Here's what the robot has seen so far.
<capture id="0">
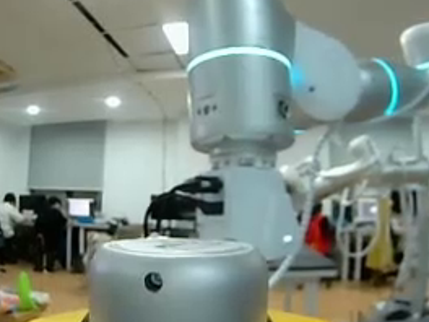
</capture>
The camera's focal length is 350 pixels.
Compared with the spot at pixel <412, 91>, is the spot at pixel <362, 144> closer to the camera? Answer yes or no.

no

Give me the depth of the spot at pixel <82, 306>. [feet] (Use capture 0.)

9.7 feet

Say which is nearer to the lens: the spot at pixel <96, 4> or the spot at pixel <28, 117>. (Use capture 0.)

the spot at pixel <96, 4>

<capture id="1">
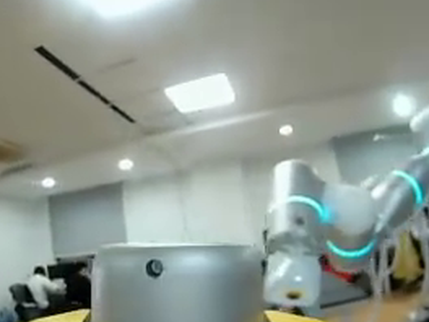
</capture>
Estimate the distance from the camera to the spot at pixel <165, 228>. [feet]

17.8 feet

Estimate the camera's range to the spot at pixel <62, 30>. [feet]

6.9 feet

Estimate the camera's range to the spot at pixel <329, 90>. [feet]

12.6 feet

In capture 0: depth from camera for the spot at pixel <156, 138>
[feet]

17.6 feet

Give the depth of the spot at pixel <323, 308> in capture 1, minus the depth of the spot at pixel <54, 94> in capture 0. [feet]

-9.4 feet

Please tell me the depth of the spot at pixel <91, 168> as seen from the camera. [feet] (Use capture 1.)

15.7 feet

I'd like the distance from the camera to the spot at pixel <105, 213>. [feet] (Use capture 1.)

18.1 feet

